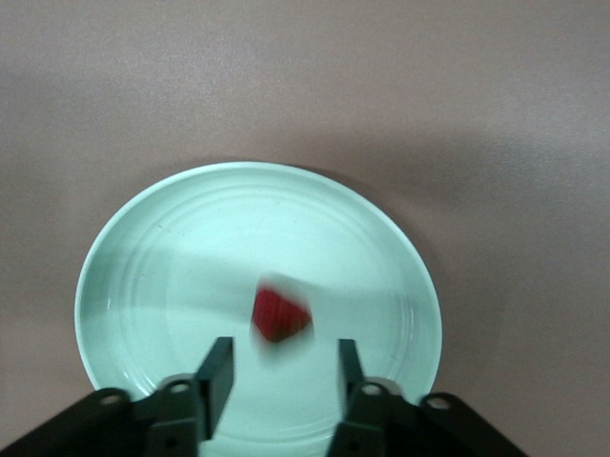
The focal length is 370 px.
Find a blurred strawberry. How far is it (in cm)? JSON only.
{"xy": [279, 314], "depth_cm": 20.1}
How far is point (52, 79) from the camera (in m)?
0.190
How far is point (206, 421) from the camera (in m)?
0.121
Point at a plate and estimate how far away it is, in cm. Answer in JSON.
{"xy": [181, 248], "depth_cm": 20.8}
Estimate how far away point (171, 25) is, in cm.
18.1
